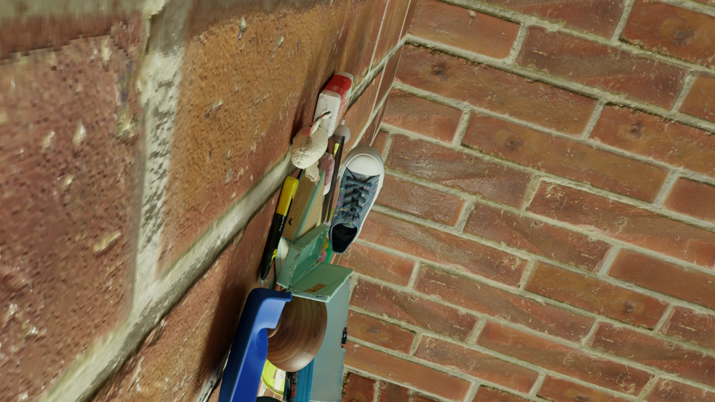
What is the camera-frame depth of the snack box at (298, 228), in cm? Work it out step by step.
Opposite edges: (320, 170), (284, 287)
Physical span parallel to the image plane ≈ 21.3 cm
Apparent span = √((320 − 284)² + (287 − 170)²) = 122 px
Focal length ≈ 510 px
Depth = focal length × physical span / apparent span = 510 × 21.3 / 122 = 89.0 cm
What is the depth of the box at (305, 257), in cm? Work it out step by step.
Opposite edges: (328, 226), (279, 285)
Physical span parallel to the image plane ≈ 12.2 cm
Apparent span = √((328 − 279)² + (285 − 226)²) = 77 px
Depth = focal length × physical span / apparent span = 510 × 12.2 / 77 = 80.8 cm
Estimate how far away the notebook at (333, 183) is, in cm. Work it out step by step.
Opposite edges: (339, 135), (324, 222)
Physical span parallel to the image plane ≈ 18.5 cm
Apparent span = √((339 − 324)² + (222 − 135)²) = 88 px
Depth = focal length × physical span / apparent span = 510 × 18.5 / 88 = 107.2 cm
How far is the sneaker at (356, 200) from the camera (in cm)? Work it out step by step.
Opposite edges: (367, 145), (343, 253)
Physical span parallel to the image plane ≈ 21.4 cm
Apparent span = √((367 − 343)² + (253 − 145)²) = 111 px
Depth = focal length × physical span / apparent span = 510 × 21.4 / 111 = 98.3 cm
